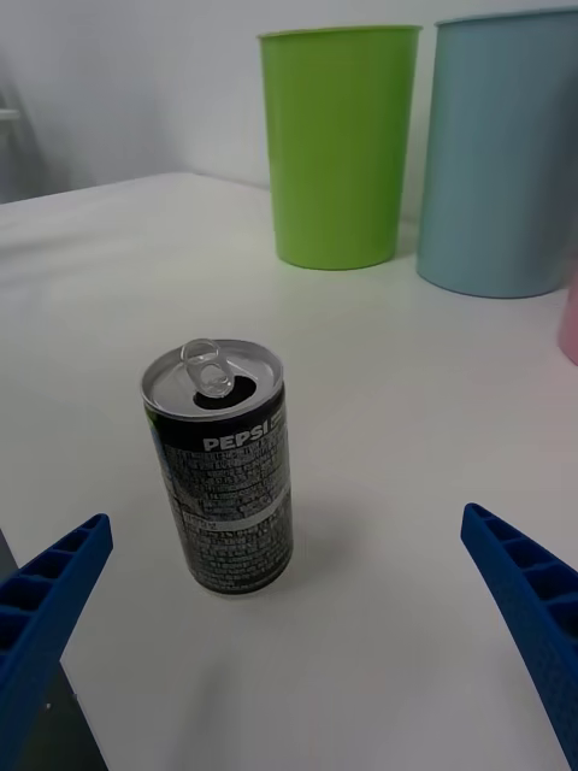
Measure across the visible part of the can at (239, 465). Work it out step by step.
True size ≈ 4.9 cm
Edge pixels: (161, 470), (288, 462)
Size in pixels = √((288 − 161)² + (470 − 462)²) = 127 px
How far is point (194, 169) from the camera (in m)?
1.052
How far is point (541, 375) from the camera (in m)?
0.345
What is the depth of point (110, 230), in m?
0.710
